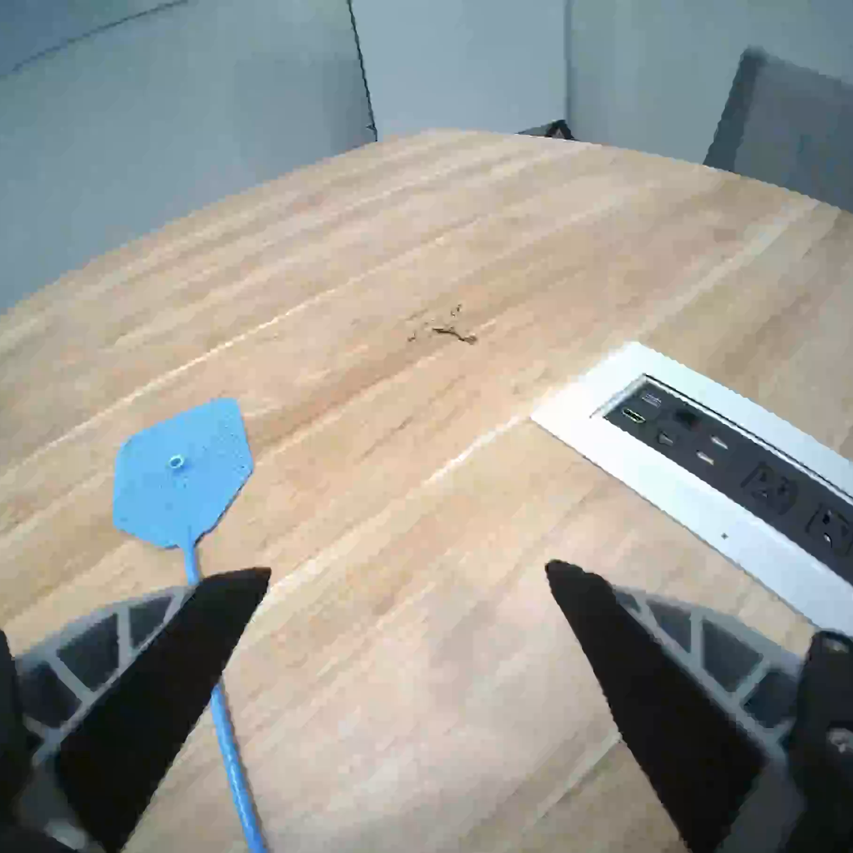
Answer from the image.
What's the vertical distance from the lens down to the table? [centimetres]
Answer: The camera is 22.6cm above the table.
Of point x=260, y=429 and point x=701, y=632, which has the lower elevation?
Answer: Of point x=260, y=429 and point x=701, y=632, point x=260, y=429 is lower.
